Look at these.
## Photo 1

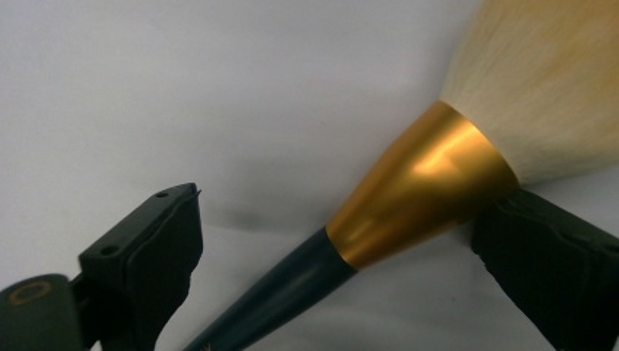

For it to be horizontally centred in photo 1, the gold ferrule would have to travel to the left.
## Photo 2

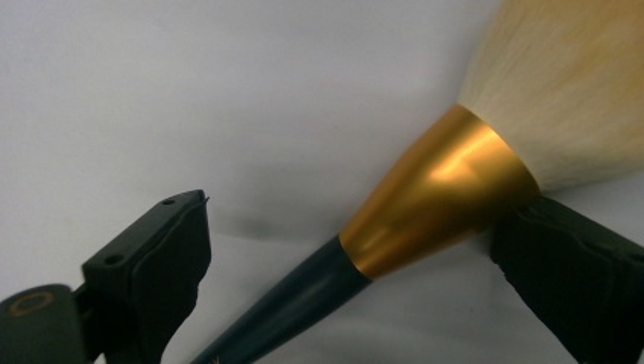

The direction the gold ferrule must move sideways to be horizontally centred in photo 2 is left.
